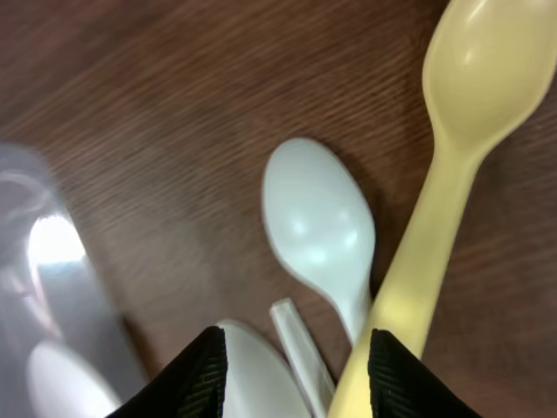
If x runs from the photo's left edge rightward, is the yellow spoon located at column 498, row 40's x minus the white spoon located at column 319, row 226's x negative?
No
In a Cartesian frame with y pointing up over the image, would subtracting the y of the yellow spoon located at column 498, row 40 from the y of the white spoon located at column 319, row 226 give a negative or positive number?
Negative
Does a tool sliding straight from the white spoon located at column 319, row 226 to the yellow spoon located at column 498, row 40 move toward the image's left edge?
No
